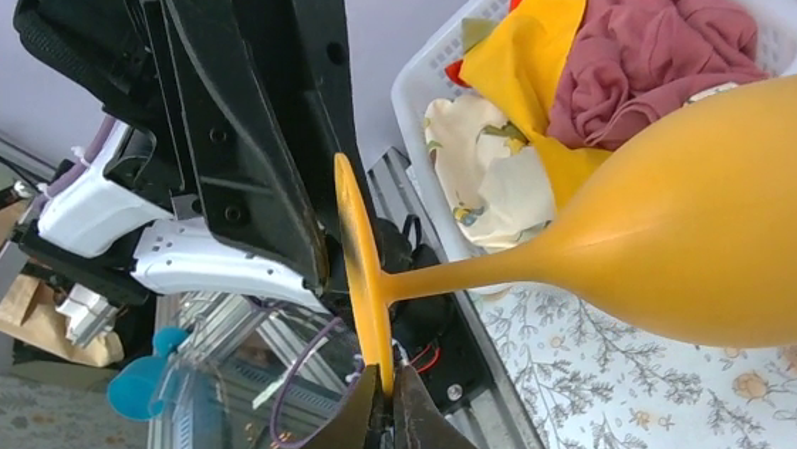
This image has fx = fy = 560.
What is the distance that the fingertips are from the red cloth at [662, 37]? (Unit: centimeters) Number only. 34.9
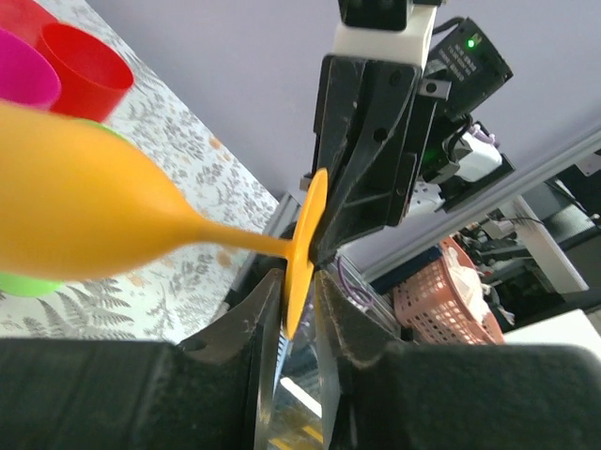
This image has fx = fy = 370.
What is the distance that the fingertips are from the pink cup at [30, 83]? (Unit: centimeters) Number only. 30.7
